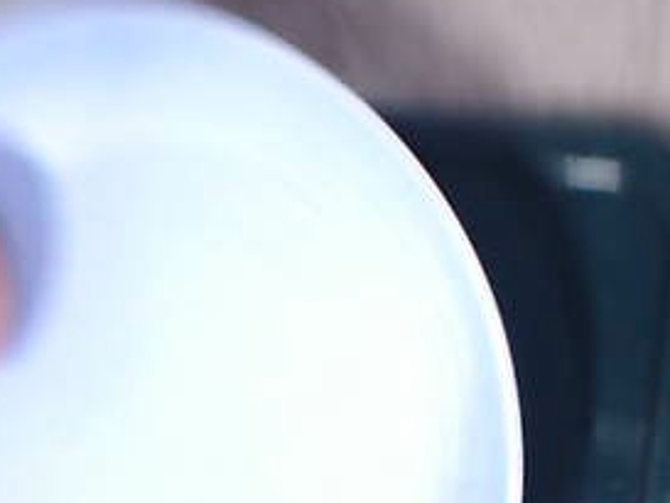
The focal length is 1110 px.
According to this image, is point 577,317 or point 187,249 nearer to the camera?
point 577,317

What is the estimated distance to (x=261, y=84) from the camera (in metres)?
0.26

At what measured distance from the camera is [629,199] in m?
0.25

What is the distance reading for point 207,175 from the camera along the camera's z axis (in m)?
0.28

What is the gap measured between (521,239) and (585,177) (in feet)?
0.07

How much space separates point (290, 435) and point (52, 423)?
66 mm

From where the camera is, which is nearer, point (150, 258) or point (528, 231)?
point (528, 231)

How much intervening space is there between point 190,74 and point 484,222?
3.02 inches

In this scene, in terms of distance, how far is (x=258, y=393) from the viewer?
275mm

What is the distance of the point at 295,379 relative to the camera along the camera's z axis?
0.889 feet

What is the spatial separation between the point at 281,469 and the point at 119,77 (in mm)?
102

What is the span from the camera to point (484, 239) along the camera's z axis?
26.1 centimetres

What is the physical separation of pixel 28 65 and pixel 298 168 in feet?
0.23

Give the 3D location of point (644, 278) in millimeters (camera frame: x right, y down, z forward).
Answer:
(70, 6, 247)

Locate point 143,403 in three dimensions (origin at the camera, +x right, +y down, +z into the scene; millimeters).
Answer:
(-48, 39, 288)

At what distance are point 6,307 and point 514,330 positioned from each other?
0.405 feet

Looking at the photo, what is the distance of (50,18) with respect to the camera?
269 mm

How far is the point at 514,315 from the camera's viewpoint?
0.26 m

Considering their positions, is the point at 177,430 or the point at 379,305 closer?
the point at 379,305

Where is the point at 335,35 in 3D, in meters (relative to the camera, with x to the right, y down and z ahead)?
(0.000, -0.053, 0.279)

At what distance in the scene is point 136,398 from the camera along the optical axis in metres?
0.29
